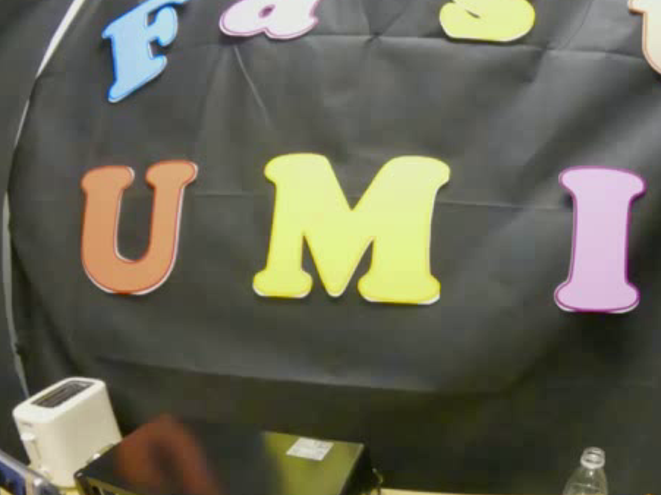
Q: distance between the surface at [462, 303] and the surface at [324, 82] (cm)? Return JSON. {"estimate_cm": 59.7}
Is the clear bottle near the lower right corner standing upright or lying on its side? The clear bottle is standing upright.
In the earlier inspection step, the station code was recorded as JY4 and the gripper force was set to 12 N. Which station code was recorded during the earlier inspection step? The station code was JY4.
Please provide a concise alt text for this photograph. Colourful cut-out letters are displayed on a black fabric backdrop above a white toaster, a dark box and a clear bottle.
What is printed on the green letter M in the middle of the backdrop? The M is yellow, not green, and nothing is printed on it.
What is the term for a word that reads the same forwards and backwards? Such a word is called a palindrome.
